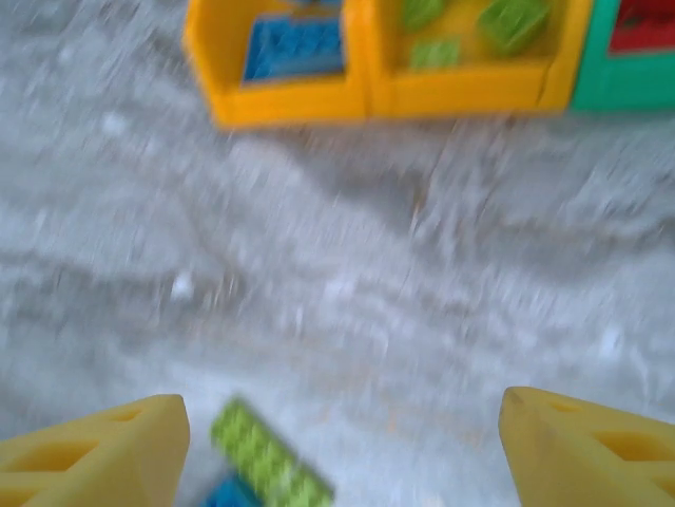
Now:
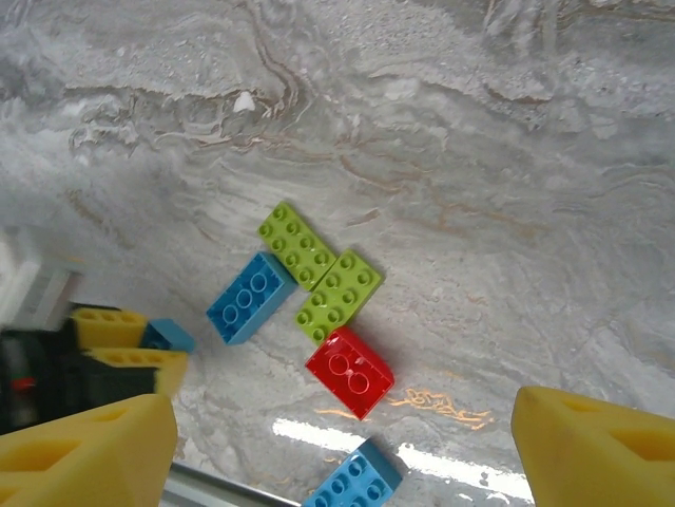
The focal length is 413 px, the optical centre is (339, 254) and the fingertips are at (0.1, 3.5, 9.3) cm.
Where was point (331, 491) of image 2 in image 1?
out of view
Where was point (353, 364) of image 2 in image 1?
out of view
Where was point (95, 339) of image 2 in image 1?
out of view
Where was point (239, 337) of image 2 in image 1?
out of view
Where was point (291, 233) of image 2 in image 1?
[244, 438]
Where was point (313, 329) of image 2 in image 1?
out of view
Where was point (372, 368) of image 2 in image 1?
out of view
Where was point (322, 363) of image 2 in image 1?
out of view
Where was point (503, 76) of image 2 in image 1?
[433, 283]
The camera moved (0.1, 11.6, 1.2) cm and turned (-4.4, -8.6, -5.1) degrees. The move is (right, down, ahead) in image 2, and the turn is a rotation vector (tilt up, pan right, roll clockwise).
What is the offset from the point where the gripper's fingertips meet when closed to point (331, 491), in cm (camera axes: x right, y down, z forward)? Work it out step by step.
Match in image 1: out of view, so can't triangulate
Estimated depth ≈ 24.4 cm
Right of the camera ≈ -0.5 cm
Down from the camera ≈ 14.2 cm
From the fingertips = (right, down, depth) - fingertips = (-0.5, 14.2, 24.4) - (0.1, 3.5, 9.3) = (-0.6, 10.7, 15.1) cm
Would closing now pinch that exact spot? no
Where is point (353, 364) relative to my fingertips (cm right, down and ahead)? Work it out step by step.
Match in image 1: out of view, so can't triangulate
Estimated depth ≈ 25.0 cm
Right of the camera = (x - centre x) · depth / focal length = (353 - 339) · 25.0 / 413 = 0.8 cm
Down from the camera = (y - centre y) · depth / focal length = (364 - 254) · 25.0 / 413 = 6.7 cm
From the fingertips = (right, down, depth) - fingertips = (0.8, 6.7, 25.0) - (0.1, 3.5, 9.3) = (0.7, 3.2, 15.7) cm
Would closing now pinch that exact spot? no
